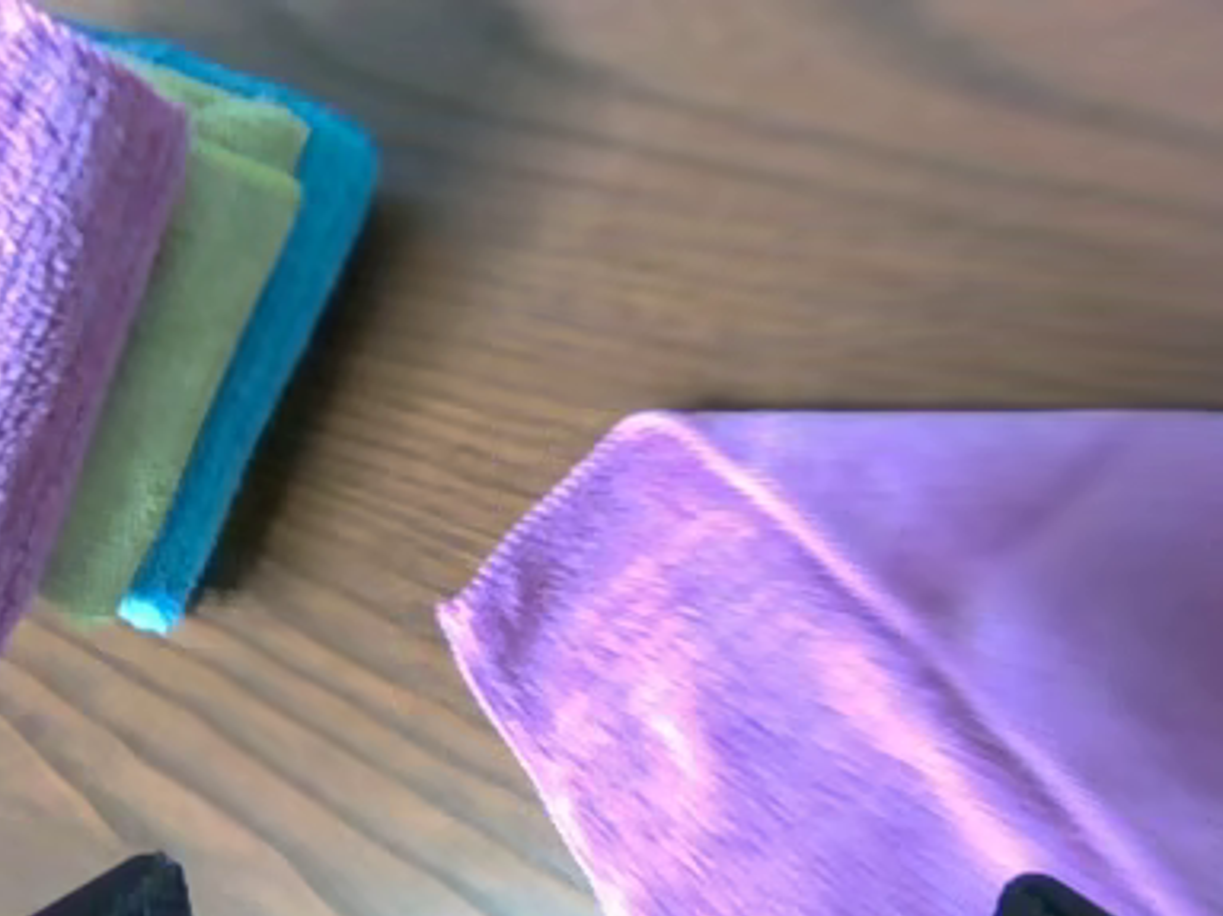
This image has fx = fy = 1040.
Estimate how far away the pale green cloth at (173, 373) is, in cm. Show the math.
True size ≈ 10.2 cm
Edge pixels: (146, 553), (217, 89)
Apparent size = √((217 − 146)² + (553 − 89)²) = 469 px
Depth = focal length × true size / apparent size = 1040 × 10.2 / 469 = 22.6 cm
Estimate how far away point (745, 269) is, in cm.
23.4
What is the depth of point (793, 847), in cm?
20.2
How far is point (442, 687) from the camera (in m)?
0.239
